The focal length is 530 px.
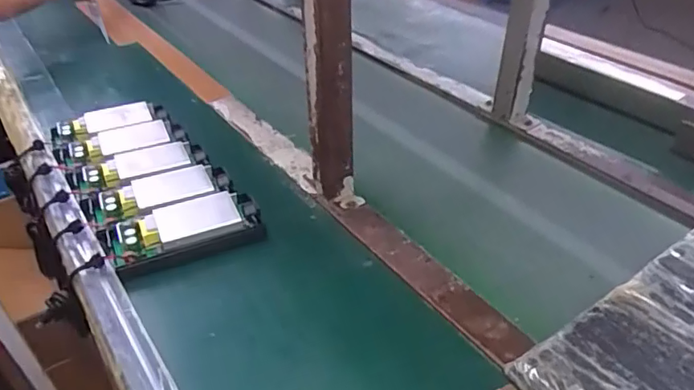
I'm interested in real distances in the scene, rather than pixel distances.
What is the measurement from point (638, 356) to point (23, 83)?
1.170 metres

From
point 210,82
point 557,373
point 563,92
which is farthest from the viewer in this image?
point 210,82

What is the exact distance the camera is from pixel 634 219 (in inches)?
26.59

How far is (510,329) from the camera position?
0.533m

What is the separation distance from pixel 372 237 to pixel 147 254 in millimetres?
260

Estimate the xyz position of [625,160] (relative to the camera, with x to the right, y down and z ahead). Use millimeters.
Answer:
(405, -50, 777)

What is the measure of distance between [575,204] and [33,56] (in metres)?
1.257

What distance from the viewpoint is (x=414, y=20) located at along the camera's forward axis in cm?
141.0

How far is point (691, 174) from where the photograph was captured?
0.764m

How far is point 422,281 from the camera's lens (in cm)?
58.5

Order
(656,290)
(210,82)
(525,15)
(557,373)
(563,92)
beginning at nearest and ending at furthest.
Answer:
1. (557,373)
2. (656,290)
3. (525,15)
4. (563,92)
5. (210,82)

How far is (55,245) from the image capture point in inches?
25.29

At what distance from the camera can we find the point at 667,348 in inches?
19.14

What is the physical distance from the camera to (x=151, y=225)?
0.630 m

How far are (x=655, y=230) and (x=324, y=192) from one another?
0.409 metres

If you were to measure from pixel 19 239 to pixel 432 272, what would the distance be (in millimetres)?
1063

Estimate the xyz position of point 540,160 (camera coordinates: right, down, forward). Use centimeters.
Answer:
(30.3, -5.4, 83.7)

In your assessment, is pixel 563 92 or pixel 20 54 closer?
pixel 563 92

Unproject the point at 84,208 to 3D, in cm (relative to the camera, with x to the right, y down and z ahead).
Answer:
(-33.9, 1.7, 69.0)

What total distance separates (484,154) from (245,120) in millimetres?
416

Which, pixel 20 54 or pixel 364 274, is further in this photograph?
pixel 20 54

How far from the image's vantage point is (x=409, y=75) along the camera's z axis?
1064 millimetres

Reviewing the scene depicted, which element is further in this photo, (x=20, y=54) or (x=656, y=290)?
(x=20, y=54)
